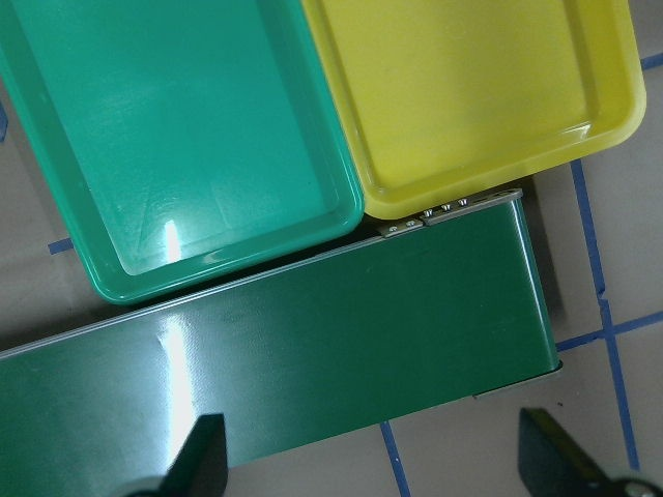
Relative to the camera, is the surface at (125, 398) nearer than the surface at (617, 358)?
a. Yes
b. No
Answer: a.
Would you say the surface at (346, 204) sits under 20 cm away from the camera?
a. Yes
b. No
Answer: b.
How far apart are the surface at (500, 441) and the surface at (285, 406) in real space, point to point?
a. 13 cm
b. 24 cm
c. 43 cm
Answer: b.
